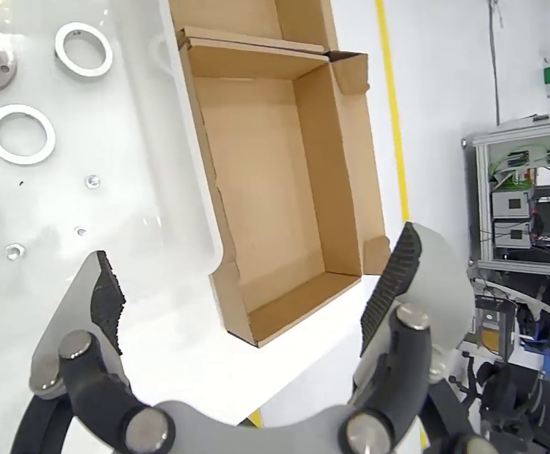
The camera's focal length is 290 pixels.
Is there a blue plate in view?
No.
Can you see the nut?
Yes.
